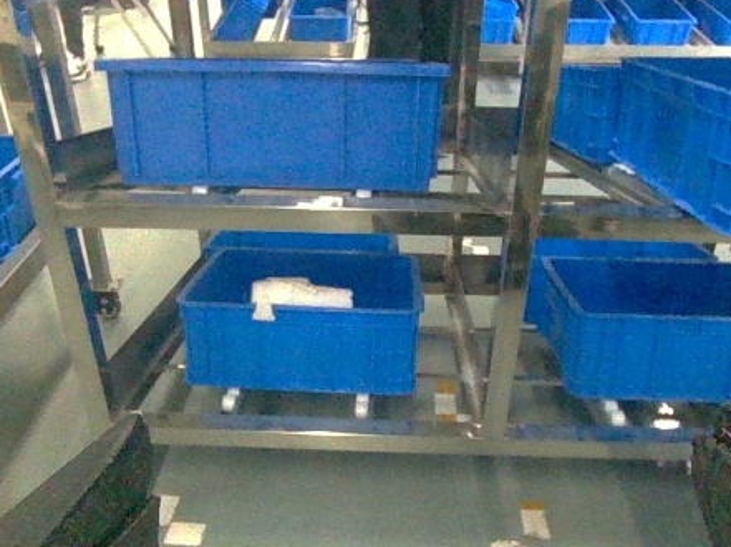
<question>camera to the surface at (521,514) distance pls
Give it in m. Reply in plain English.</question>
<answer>Around 1.299 m.</answer>
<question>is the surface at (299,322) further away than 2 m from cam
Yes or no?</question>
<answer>no</answer>
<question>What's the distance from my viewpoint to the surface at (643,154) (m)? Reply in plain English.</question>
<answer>Close to 1.024 m.</answer>
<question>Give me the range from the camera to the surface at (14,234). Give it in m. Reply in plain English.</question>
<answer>It's about 1.409 m away.</answer>
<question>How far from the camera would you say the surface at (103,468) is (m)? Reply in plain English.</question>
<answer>Looks like 0.084 m.</answer>
